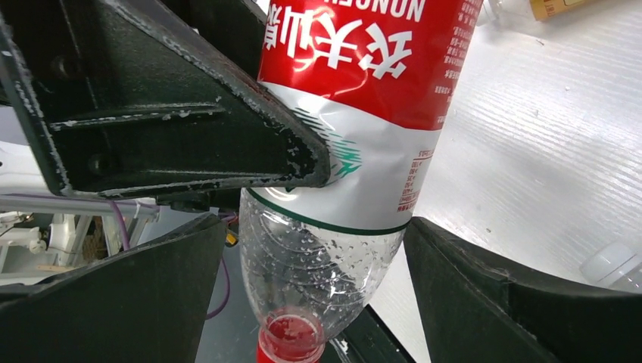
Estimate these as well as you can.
Operator: After turning this image 90 degrees to the left, is the white cap at x=616, y=260 in the bottom or top half?
Robot: Top
Operator: Suppose a hand presses on the camera-view left side of the white cap at x=616, y=260 and shoves it sideways; will the white cap at x=616, y=260 go away from the gripper or toward the gripper?
Robot: Away from the gripper
Operator: Does `assert z(the white cap at x=616, y=260) <= z(the bottle at x=362, y=58)` pass, with z the distance along the camera's optical axis?
Robot: No
Operator: If the camera fired its flash, would the bottle at x=362, y=58 catch less of that light than the white cap at x=616, y=260?
Robot: No
